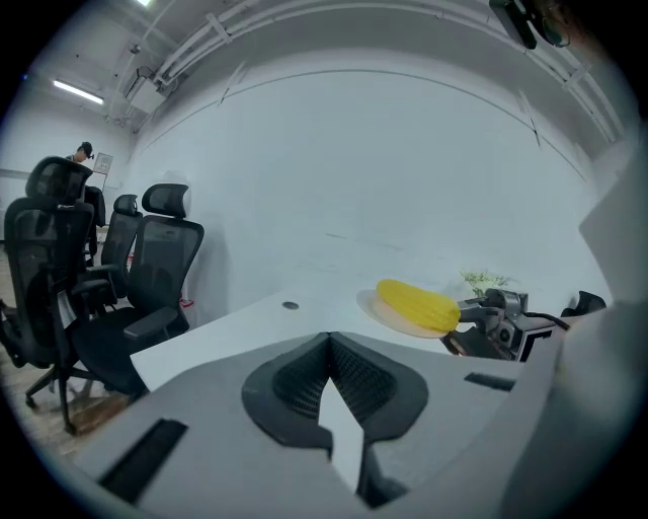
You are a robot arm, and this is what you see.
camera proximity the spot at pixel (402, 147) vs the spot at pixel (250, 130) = the spot at pixel (402, 147)
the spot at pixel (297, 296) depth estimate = 712mm
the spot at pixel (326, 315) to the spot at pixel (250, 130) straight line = 1198mm
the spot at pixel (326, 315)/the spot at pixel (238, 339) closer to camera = the spot at pixel (238, 339)
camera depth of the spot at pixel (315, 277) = 702mm
